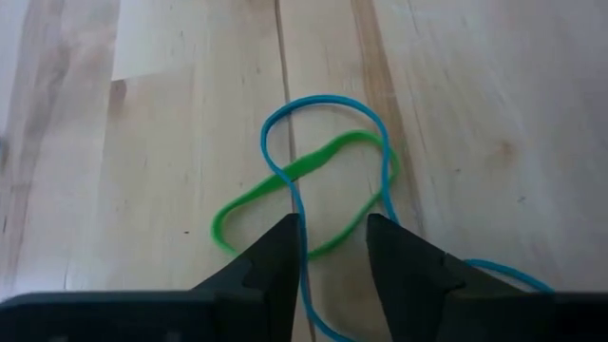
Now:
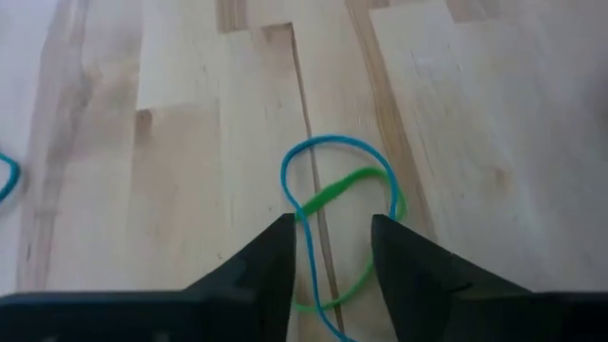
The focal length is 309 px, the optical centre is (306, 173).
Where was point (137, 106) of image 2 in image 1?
[112, 77]
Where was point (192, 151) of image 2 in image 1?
[164, 122]
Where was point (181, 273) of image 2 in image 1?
[148, 249]
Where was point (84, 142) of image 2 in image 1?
[60, 114]
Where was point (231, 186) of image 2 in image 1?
[202, 159]
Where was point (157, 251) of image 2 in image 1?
[125, 226]
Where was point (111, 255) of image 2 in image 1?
[81, 229]
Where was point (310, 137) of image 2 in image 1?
[289, 102]
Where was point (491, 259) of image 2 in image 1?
[487, 244]
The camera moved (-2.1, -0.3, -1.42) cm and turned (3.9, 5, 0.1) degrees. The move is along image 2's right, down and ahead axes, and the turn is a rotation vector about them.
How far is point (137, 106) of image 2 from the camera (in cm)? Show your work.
Same point in image 1: (112, 77)
Lens distortion: small
Corrected for the turn = (112, 77) rotated by (-3.9, -5, -0.1) degrees = (76, 95)
Shift in x = 76 - 137 = -61 px
Pixels from centre = 76 - 306 = -230 px
Depth = (focal length * move right - pixels from centre * move ahead) / shift = (309 * (-2.1) - (-230) * (-1.42)) / (-61) = (-648.9 - 326.6) / (-61) = -975.5 / (-61) = 16.0 cm
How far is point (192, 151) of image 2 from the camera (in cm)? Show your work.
Same point in image 1: (164, 122)
Lens distortion: small
Corrected for the turn = (164, 122) rotated by (-3.9, -5, -0.1) degrees = (131, 142)
Shift in x = 131 - 192 = -61 px
Pixels from centre = 131 - 306 = -175 px
Depth = (focal length * move right - pixels from centre * move ahead) / shift = (309 * (-2.1) - (-175) * (-1.42)) / (-61) = (-648.9 - 248.5) / (-61) = -897.4 / (-61) = 14.7 cm
